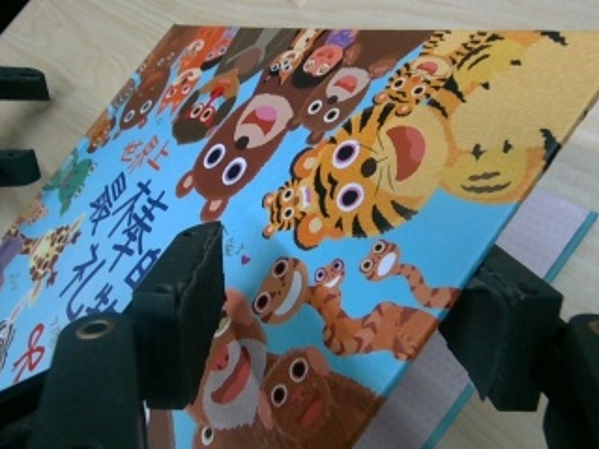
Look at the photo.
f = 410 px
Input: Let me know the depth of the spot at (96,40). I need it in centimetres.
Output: It's roughly 32.4 centimetres from the lens.
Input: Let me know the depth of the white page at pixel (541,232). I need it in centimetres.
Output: It's roughly 15.3 centimetres from the lens.
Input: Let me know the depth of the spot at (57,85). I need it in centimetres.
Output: It's roughly 32.3 centimetres from the lens.
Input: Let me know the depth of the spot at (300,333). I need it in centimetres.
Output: It's roughly 8.7 centimetres from the lens.
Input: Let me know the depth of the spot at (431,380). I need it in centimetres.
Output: It's roughly 14.8 centimetres from the lens.
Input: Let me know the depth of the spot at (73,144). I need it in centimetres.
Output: It's roughly 28.5 centimetres from the lens.
